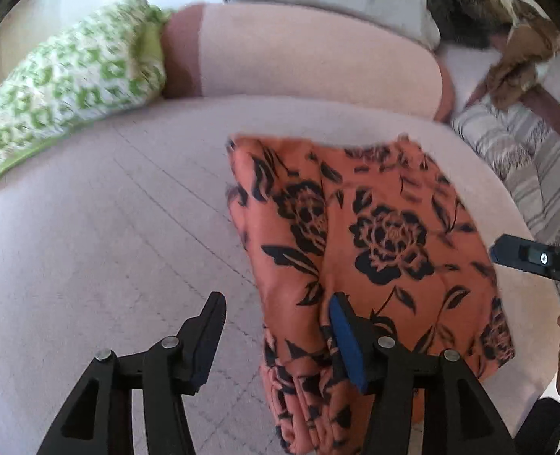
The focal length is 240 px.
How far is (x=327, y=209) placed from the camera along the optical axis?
0.164m

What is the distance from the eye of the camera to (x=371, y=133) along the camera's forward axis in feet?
1.193

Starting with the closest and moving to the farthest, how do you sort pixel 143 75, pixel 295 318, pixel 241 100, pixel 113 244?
pixel 295 318
pixel 113 244
pixel 143 75
pixel 241 100

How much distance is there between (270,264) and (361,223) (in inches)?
2.96

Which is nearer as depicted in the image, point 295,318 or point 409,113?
point 295,318

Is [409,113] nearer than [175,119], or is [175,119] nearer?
[175,119]

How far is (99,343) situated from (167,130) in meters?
0.287

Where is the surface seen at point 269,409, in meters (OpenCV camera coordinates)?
(-0.006, 0.116, 0.118)

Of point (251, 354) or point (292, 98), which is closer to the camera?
point (251, 354)

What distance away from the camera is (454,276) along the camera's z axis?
142 millimetres

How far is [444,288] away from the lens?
13.6 cm

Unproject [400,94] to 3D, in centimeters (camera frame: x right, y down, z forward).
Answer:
(29.6, -32.7, 45.4)

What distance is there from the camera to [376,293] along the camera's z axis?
13.0 cm

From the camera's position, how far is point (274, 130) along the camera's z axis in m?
0.317

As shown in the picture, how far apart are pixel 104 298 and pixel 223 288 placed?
0.101 m

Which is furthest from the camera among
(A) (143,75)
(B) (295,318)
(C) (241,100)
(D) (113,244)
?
(C) (241,100)

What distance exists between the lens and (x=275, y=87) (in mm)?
417

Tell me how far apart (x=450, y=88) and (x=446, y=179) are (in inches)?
20.50

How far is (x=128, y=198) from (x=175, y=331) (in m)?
0.146

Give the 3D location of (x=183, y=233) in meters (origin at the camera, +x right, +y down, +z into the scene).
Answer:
(-0.083, 0.005, 0.191)

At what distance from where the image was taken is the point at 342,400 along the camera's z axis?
0.086 metres

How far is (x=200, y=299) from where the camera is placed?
6.30 inches

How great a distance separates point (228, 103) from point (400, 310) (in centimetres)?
39.4
